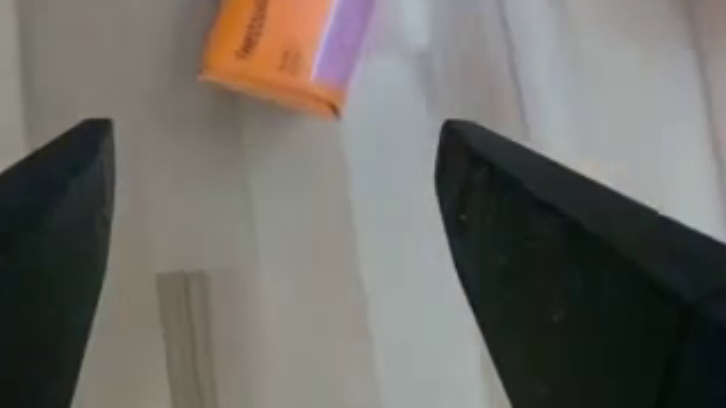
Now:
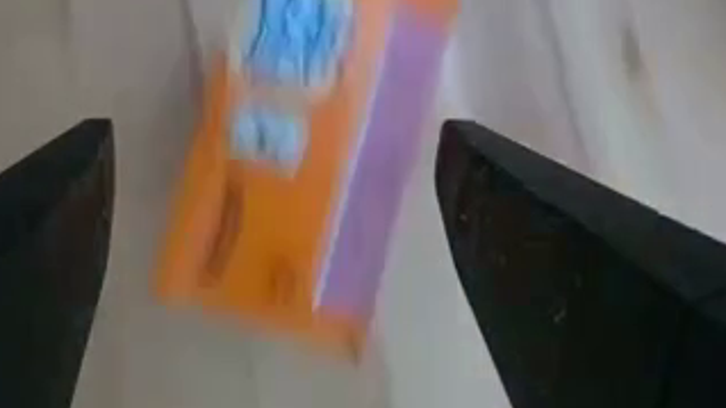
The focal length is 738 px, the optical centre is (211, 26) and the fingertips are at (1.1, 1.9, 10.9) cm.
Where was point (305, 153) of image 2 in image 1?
out of view
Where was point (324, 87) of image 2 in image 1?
out of view
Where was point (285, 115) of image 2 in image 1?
out of view
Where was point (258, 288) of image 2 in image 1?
[274, 61]
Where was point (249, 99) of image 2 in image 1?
out of view
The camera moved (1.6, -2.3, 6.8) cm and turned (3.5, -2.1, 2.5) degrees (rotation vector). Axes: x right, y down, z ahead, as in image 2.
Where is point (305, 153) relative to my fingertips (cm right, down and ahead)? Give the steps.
In image 1: out of view, so can't triangulate
Estimated depth ≈ 12.0 cm
Right of the camera = (x - centre x) * depth / focal length = (305 - 211) * 12.0 / 738 = 1.5 cm
Down from the camera = (y - centre y) * depth / focal length = (153 - 26) * 12.0 / 738 = 2.1 cm
Offset = (right, down, depth) - fingertips = (1.5, 2.1, 12.0) - (1.1, 1.9, 10.9) = (0.4, 0.2, 1.1) cm
Between the fingers? maybe
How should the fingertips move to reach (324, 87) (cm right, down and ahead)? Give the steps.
In image 1: out of view, so can't triangulate
Estimated depth ≈ 12.2 cm
Right of the camera = (x - centre x) * depth / focal length = (324 - 211) * 12.2 / 738 = 1.9 cm
Down from the camera = (y - centre y) * depth / focal length = (87 - 26) * 12.2 / 738 = 1.0 cm
Offset = (right, down, depth) - fingertips = (1.9, 1.0, 12.2) - (1.1, 1.9, 10.9) = (0.8, -0.9, 1.3) cm
Between the fingers? maybe
